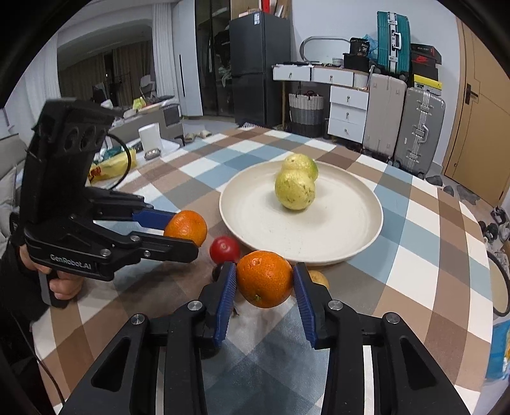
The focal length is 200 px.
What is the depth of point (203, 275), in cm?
18.2
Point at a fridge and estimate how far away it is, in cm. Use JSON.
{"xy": [260, 67], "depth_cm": 170.6}
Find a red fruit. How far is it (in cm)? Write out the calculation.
Location: (225, 250)
Opposite edges: (209, 251), (240, 247)
Span in the image = √((240 - 209)² + (251 - 247)²) = 31 px
Real span ≈ 2.9 cm
Depth = focal length · real span / span in the image = 200 · 2.9 / 31 = 18.7 cm
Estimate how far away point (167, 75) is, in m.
2.608
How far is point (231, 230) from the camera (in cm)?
18.8
